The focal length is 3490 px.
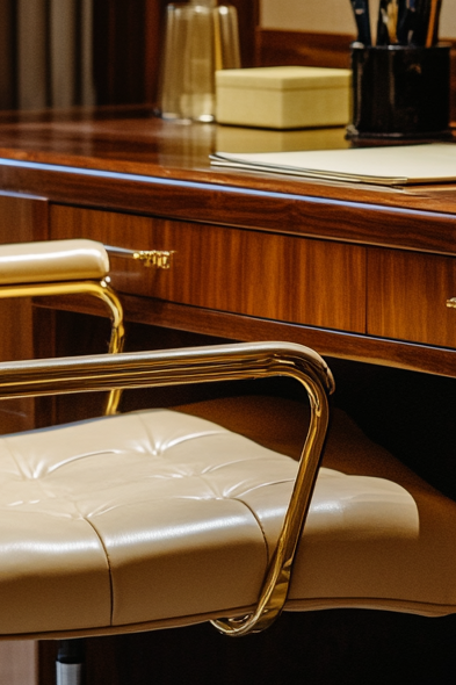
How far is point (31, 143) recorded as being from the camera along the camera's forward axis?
435 centimetres

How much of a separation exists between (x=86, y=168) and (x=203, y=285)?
0.30 m

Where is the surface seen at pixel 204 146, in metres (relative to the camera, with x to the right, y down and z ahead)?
(-0.03, -0.24, 4.25)

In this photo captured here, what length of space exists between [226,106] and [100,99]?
99 centimetres

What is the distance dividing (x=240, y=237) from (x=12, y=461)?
35 cm

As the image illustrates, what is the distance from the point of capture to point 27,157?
417cm

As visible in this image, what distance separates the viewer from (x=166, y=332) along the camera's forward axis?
442 cm

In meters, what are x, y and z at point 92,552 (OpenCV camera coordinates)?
(-0.13, 0.19, 3.24)

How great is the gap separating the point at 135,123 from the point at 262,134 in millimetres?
357

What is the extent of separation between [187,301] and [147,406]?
0.68m

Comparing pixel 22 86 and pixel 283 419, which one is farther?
pixel 22 86

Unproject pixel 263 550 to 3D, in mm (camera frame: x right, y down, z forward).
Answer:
(34, 196, 3302)

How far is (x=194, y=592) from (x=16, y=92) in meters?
2.44

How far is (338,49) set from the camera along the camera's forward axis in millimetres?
5137

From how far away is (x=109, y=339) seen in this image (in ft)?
13.6

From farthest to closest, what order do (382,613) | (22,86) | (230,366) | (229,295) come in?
(22,86) → (382,613) → (229,295) → (230,366)

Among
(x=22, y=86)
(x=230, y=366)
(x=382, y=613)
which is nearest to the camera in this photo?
(x=230, y=366)

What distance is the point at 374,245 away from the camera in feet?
11.4

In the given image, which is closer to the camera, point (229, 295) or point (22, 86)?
point (229, 295)

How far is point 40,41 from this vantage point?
18.3 ft

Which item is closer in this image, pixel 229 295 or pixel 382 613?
pixel 229 295

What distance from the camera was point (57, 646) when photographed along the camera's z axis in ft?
13.1

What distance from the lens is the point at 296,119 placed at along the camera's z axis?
14.6 ft
